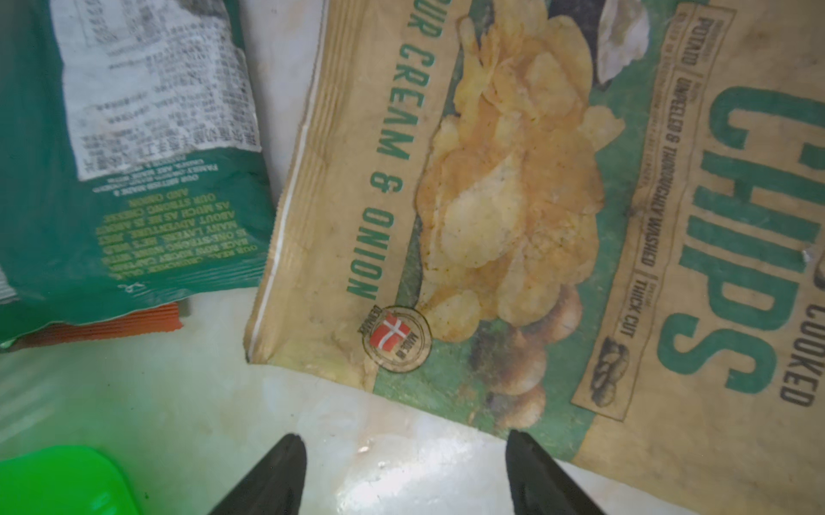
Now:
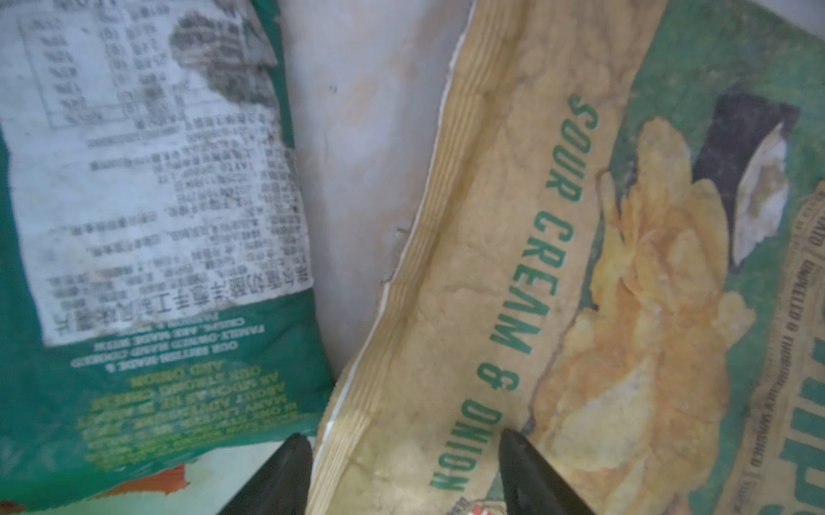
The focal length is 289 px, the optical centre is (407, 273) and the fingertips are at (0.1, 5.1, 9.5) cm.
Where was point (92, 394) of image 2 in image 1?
[105, 211]
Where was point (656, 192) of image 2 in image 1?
[512, 28]
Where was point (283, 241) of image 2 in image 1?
[232, 109]
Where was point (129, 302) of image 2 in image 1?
[129, 151]
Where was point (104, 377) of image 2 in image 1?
[112, 199]
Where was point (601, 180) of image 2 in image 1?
[461, 23]
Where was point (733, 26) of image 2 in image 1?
out of view
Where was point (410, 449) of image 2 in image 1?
[329, 258]
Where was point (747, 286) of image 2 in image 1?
[615, 100]
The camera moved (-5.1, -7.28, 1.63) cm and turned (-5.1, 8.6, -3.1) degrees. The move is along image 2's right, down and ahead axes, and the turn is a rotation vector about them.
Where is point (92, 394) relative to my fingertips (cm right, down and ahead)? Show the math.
Same point in image 1: (105, 211)
Lens distortion: small
Corrected for the turn = (105, 211) rotated by (5.1, -8.6, 3.1) degrees = (-10, 146)
Parallax in y = 146 - 394 = -248 px
Pixels from centre = 146 - 273 = -127 px
Depth = (focal length * move down - pixels from centre * move ahead) / parallax = (289 * (-7.28) - (-127) * 1.63) / (-248) = (-2103.92 - (-207.01)) / (-248) = -1896.91 / (-248) = 7.6 cm
Right of the camera ≈ -8.3 cm
Down from the camera ≈ 3.0 cm
Offset = (right, down, depth) - fingertips = (-8.3, 3.0, 7.6) - (0.1, 5.1, 9.5) = (-8.4, -2.1, -1.9) cm
Between the fingers? no
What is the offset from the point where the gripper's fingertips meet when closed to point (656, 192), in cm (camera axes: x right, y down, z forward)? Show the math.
Same point in image 1: (512, 28)
Lens distortion: small, but non-square pixels can throw off triangulation
Depth by eye ≈ 9.6 cm
Right of the camera ≈ 8.3 cm
Down from the camera ≈ -2.5 cm
Offset = (right, down, depth) - fingertips = (8.3, -2.5, 9.6) - (0.1, 5.1, 9.5) = (8.2, -7.6, 0.1) cm
Between the fingers? no
